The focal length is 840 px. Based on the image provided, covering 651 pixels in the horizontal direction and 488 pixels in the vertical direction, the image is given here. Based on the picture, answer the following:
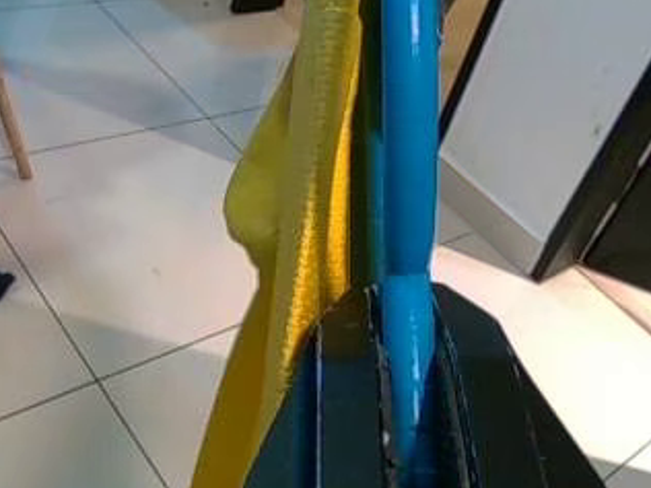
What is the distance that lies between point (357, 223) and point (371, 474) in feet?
0.145

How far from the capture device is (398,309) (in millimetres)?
89

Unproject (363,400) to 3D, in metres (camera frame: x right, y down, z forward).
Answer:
(0.003, 0.014, 0.078)

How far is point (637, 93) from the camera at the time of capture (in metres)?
1.248

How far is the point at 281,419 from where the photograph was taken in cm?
8.0

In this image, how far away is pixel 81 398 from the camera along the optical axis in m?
1.121

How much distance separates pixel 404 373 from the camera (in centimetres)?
8.5

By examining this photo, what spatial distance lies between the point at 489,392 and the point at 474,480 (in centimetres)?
1.1

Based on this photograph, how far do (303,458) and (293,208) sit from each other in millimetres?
48

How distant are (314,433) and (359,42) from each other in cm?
5.4

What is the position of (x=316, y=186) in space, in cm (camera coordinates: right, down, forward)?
(-0.1, -0.8, 10.9)

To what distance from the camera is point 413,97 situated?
3.69 inches

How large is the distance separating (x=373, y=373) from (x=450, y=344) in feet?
0.033

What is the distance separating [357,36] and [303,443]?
56mm

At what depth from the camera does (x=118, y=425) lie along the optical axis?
111.0 centimetres

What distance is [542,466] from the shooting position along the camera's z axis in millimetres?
74

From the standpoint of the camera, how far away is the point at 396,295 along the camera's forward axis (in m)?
0.090

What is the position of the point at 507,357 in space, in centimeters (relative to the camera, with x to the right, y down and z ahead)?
(1.9, 1.1, 8.6)
